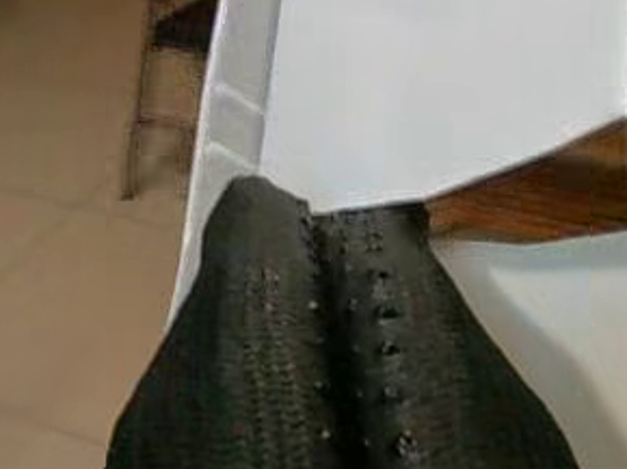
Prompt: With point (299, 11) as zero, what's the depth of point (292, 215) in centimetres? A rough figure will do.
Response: -6 centimeters

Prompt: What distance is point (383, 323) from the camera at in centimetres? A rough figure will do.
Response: 7 centimeters

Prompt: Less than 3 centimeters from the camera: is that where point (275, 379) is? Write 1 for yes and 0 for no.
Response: 0

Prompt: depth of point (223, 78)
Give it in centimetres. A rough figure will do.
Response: 14 centimeters

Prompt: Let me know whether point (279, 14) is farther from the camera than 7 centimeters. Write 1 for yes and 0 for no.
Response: 1

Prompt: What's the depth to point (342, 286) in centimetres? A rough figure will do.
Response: 8 centimeters

